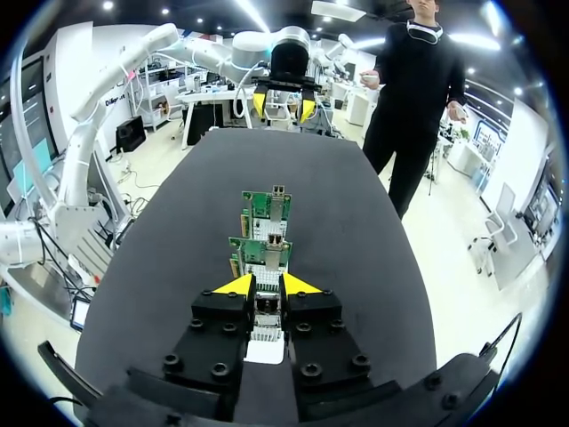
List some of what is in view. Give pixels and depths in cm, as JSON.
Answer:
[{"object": "small metal optical module", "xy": [265, 307], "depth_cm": 10.2}]

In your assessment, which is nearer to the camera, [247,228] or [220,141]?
[247,228]

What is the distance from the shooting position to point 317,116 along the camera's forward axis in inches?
90.15

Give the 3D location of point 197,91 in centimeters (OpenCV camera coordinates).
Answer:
(-103.0, -157.2, 202.5)

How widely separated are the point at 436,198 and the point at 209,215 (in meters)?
2.667

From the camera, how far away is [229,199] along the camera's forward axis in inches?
17.73

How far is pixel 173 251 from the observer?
1.092 feet

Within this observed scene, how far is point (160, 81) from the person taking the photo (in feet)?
9.250

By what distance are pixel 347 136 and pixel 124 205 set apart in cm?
329.0

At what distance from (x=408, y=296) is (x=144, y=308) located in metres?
0.486

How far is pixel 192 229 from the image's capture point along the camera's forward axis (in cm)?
37.8

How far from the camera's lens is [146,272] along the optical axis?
0.949 feet

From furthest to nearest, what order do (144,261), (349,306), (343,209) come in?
(343,209)
(144,261)
(349,306)

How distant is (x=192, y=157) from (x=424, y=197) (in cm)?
245.8

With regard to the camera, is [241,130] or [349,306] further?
[241,130]

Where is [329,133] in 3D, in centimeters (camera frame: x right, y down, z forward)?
(78.7, -106.1, 247.3)

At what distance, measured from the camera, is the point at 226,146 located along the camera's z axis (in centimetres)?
66.0

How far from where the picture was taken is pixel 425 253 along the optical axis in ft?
3.976
